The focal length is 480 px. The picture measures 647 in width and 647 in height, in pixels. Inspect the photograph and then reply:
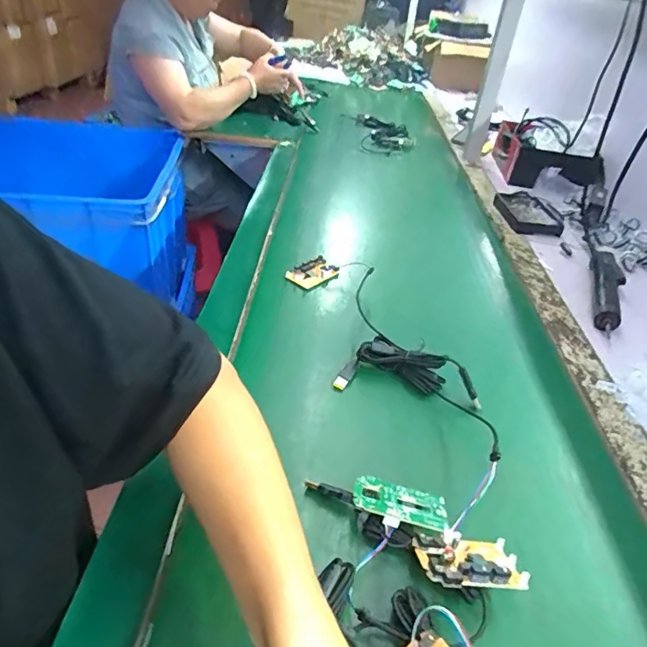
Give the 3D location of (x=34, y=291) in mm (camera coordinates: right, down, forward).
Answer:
(-155, -17, 258)

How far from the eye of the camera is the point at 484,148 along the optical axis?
1412mm

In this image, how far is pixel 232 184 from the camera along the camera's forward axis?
1533 mm

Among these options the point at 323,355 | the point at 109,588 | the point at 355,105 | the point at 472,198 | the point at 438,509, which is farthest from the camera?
the point at 355,105

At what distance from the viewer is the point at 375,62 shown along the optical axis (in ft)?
7.375

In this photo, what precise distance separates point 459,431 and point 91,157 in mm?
1322

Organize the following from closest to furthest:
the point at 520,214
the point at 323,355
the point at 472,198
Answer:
the point at 323,355 < the point at 520,214 < the point at 472,198

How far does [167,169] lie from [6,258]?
37.10 inches

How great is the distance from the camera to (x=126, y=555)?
0.358 metres

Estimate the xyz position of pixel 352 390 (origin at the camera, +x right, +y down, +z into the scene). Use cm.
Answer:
(5.0, 11.3, 81.2)

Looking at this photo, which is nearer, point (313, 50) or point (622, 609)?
point (622, 609)

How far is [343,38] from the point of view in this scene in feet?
7.954

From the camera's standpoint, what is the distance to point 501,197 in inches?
40.30

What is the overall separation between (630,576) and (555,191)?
3.049ft

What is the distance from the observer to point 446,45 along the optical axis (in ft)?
7.072

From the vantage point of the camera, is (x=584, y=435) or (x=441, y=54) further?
(x=441, y=54)

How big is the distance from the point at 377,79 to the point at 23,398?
225.5 cm

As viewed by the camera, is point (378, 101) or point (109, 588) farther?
point (378, 101)

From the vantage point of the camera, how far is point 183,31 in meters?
1.353

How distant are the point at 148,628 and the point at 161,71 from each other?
1324mm

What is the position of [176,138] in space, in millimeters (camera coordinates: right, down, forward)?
(-401, -506, 1311)

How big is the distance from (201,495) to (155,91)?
1.314 m

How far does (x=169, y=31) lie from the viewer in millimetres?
1282
